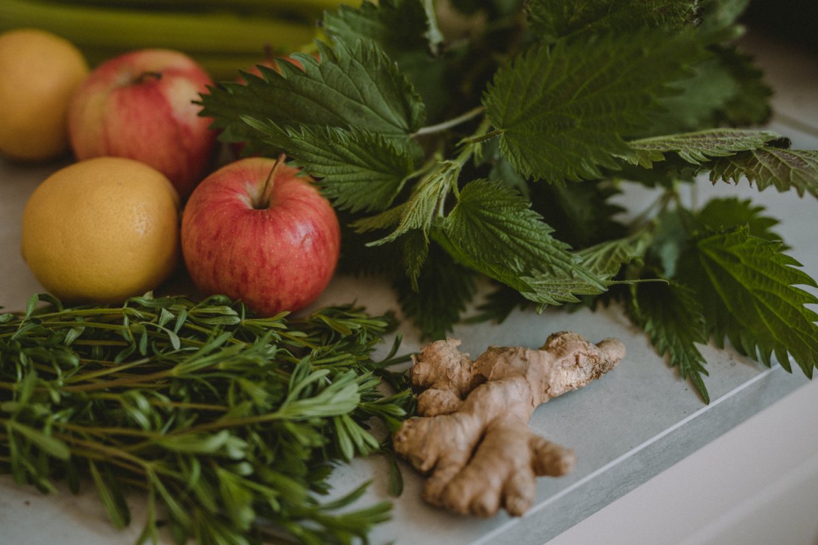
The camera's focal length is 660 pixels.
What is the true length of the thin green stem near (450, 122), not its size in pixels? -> 1.6 inches
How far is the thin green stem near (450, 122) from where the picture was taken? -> 13.7 inches
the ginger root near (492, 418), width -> 2.9 inches
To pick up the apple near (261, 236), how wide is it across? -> 2.9 inches
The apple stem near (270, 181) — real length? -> 1.1 inches
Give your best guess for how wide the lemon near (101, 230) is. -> 3.0 inches
